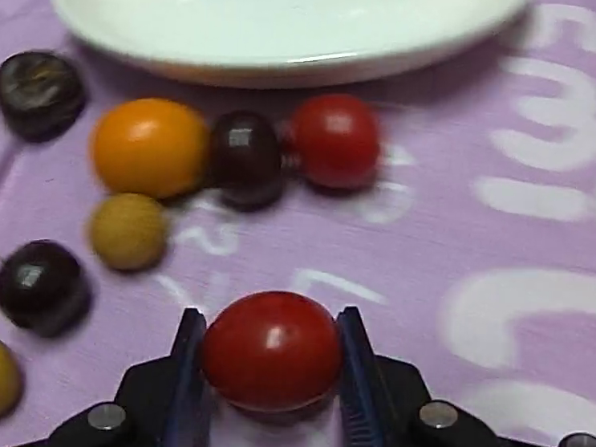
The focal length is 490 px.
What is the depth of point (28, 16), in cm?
26.6
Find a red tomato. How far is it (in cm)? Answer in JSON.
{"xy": [271, 351], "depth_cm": 10.1}
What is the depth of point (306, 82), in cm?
16.5
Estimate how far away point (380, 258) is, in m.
0.148
